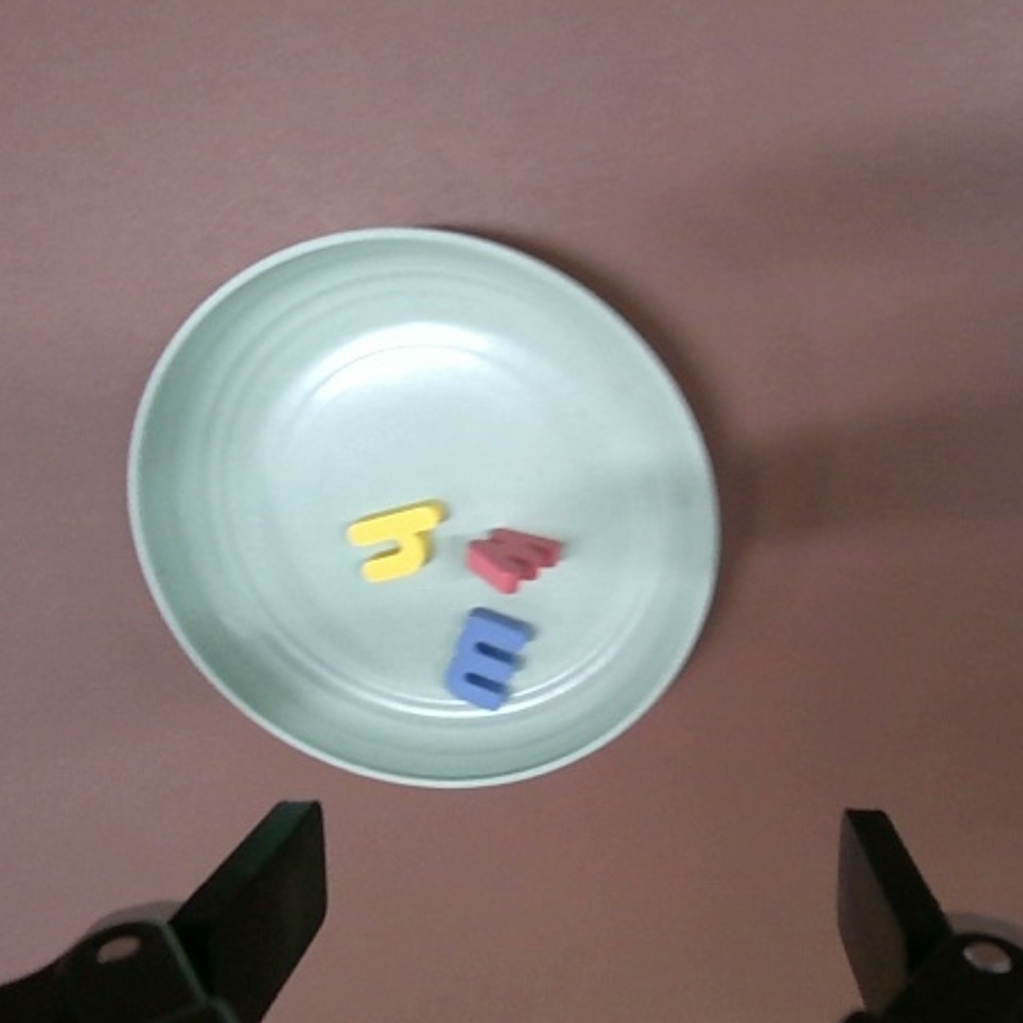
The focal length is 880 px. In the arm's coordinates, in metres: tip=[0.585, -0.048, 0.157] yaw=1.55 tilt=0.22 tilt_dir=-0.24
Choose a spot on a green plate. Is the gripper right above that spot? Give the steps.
Green plate: at (226, 378)
Where the gripper would land: (630, 564)
Gap right in the picture ≈ -0.134 m
Gap up in the picture ≈ 0.069 m
Picture right, in the arm's axes = (cos(yaw), sin(yaw)) = (cos(1.55), sin(1.55)) = (0.021, 1.000)
Picture up, in the arm's axes = (-sin(yaw), cos(yaw)) = (-1.000, 0.021)
Move = gap right · picture right + gap up · picture up = -0.134 · (0.021, 1.000) + 0.069 · (-1.000, 0.021) = (-0.072, -0.133) m
Target = tip + move = (0.585, -0.048) + (-0.072, -0.133) = (0.513, -0.181) m
Distance to move = √((-0.072)² + (-0.133)²) = 0.151 m
Lined up (within 0.02 m)? 0.151 ≥ 0.02, so no
